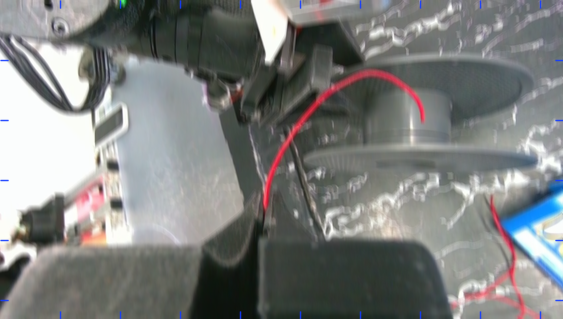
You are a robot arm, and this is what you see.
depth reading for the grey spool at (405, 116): 0.231 meters
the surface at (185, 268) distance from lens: 0.032 meters
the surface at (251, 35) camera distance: 0.166 meters
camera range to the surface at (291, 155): 0.478 meters
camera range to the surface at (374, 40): 0.421 meters
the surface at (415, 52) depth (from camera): 0.387 meters
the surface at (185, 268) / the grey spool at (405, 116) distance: 0.233 meters
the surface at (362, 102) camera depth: 0.266 meters
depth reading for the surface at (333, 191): 0.425 meters
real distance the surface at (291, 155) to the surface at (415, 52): 0.234 meters
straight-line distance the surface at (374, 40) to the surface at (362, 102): 0.207 meters
